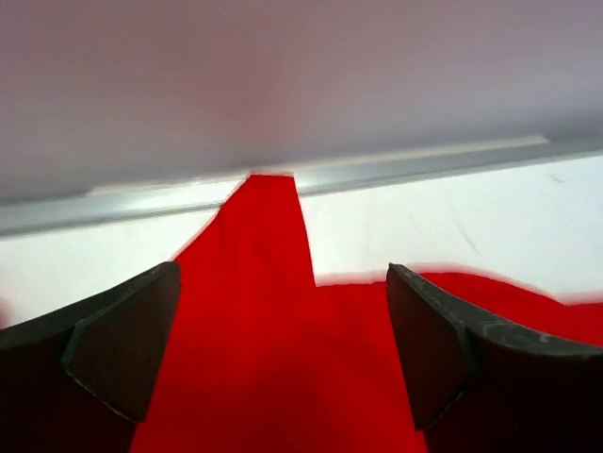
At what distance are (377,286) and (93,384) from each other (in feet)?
0.721

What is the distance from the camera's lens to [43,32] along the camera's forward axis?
0.162 metres

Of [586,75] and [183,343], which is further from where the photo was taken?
[586,75]

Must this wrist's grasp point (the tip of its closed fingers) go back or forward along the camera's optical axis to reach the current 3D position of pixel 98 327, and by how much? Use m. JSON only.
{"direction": "back", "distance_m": 0.059}

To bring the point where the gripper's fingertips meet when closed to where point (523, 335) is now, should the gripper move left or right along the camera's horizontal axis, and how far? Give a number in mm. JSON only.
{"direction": "right", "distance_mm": 53}

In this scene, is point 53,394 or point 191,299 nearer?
point 53,394

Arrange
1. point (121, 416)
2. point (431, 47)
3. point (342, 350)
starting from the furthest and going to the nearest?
point (342, 350) > point (431, 47) > point (121, 416)

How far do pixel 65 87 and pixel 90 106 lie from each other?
0.017 meters

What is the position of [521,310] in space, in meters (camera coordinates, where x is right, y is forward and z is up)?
(0.181, 0.292, -0.064)

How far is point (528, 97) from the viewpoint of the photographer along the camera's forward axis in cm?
30.5

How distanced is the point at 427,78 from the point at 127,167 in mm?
222

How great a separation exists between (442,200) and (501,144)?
10.5cm

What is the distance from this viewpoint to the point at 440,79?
0.844 ft

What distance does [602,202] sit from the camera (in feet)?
1.163

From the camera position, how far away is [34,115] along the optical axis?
0.670ft

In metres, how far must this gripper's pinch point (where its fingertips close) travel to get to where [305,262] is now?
0.127

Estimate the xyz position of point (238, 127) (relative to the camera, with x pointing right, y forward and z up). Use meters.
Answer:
(-0.039, 0.257, 0.071)

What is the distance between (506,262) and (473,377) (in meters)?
0.274

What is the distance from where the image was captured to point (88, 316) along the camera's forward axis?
90mm

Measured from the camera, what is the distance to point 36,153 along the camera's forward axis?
23.4 cm

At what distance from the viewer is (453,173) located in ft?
1.110

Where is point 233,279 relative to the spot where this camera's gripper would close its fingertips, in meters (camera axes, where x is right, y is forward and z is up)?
(-0.038, 0.113, -0.018)

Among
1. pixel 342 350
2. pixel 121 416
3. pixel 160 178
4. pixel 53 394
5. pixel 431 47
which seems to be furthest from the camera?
pixel 160 178

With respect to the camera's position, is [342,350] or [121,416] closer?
[121,416]

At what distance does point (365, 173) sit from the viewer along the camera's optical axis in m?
0.323

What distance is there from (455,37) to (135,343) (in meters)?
0.237

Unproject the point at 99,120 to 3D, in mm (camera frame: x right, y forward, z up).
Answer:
(-116, 218, 65)
